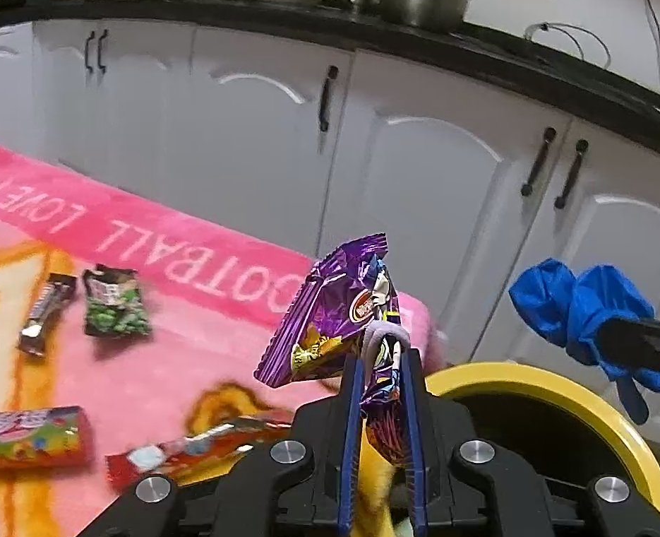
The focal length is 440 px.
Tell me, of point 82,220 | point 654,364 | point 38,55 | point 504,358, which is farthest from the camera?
point 38,55

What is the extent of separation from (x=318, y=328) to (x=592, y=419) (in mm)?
342

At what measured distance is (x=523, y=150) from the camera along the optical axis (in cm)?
64.8

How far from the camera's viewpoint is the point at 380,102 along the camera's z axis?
28.63 inches

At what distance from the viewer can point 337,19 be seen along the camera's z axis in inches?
26.52

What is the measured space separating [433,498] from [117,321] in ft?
0.857

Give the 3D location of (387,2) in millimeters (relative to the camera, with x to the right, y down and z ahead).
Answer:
(122, -636, 895)

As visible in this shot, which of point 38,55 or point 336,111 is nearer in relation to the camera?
point 336,111

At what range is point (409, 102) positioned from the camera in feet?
2.301

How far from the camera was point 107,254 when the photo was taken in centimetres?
34.6

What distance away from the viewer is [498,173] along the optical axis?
2.255ft

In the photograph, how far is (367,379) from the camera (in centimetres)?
11.9

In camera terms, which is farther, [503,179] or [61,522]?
[503,179]

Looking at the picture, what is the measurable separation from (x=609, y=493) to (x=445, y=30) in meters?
1.071

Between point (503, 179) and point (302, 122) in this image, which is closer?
point (503, 179)

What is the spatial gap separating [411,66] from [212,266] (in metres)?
0.515

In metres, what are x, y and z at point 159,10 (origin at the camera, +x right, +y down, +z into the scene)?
(-0.415, -0.594, 0.831)

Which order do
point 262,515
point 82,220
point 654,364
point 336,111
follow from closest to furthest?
point 262,515, point 654,364, point 82,220, point 336,111

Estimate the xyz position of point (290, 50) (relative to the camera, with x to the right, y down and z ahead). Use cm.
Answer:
(-8.3, -41.2, 75.2)

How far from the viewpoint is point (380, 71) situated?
27.53 inches

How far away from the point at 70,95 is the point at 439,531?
1.488 meters

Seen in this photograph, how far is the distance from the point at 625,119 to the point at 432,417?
2.193ft

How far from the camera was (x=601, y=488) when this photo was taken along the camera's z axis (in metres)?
0.059
